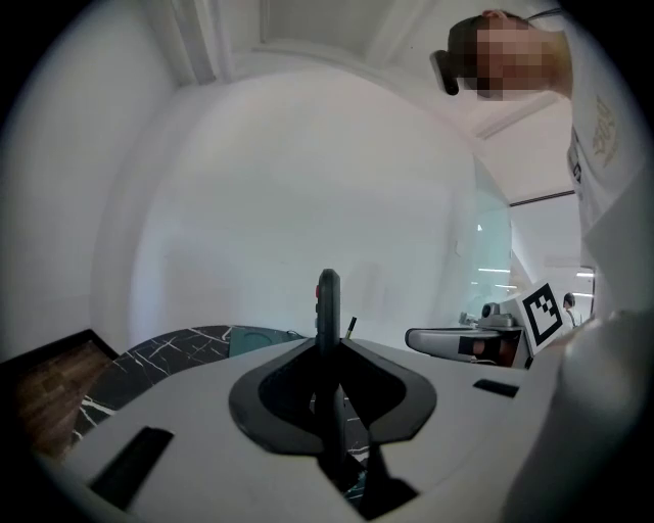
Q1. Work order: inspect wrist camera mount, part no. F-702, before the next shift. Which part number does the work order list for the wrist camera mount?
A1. F-702

Q2. camera to the spot at <328, 301> longer than camera to the spot at <187, 308>? Write 1 for yes and 0 for no.
A2. 0

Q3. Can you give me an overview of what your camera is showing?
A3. The fisheye view shows a bright room with white walls, with a black gripper-like part on a pale grey body in the foreground. Behind it is a dark surface with white marble-like veins, and a patch of wooden floor shows at the left. On the right, a person in a white top stands near a panel with a black-and-white square marker.

Q4. Distance of the spot at <431, 325> from the lens? Round it.
A4. 80 centimeters

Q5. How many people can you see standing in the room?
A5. You can see one person.

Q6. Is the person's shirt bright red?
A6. No, it's white.

Q7. Can you tell how far the spot at <406, 283> is from the camera? Round it.
A7. 76 centimeters

Q8. what depth is the spot at <206, 155> at
Round it.
A8. 55 centimeters

